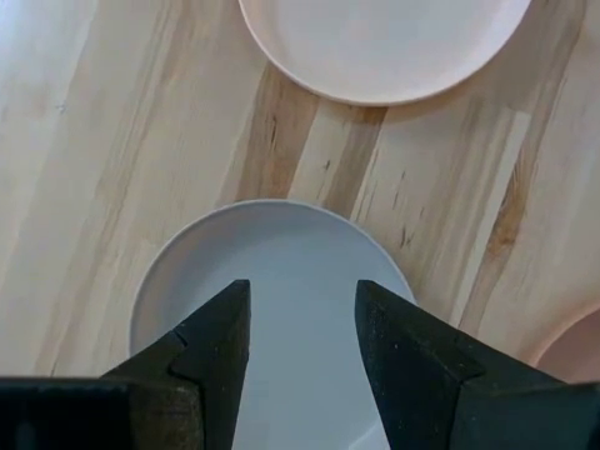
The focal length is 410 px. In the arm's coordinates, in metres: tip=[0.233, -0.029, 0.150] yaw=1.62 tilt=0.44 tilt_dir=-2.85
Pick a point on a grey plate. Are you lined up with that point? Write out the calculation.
Grey plate: at (278, 243)
Where the gripper would land: (315, 276)
Offset right in the picture ≈ -0.025 m
Offset up in the picture ≈ 0.022 m
Picture right, in the arm's axes = (cos(yaw), sin(yaw)) = (cos(1.62), sin(1.62)) = (-0.049, 0.999)
Picture up, in the arm's axes = (-sin(yaw), cos(yaw)) = (-0.999, -0.049)
Move = offset right · picture right + offset up · picture up = -0.025 · (-0.049, 0.999) + 0.022 · (-0.999, -0.049) = (-0.021, -0.026) m
New position = tip + move = (0.233, -0.029) + (-0.021, -0.026) = (0.212, -0.055) m
Length of the move = √((-0.021)² + (-0.026)²) = 0.033 m
Lined up (within 0.02 m)? 0.033 ≥ 0.02, so no
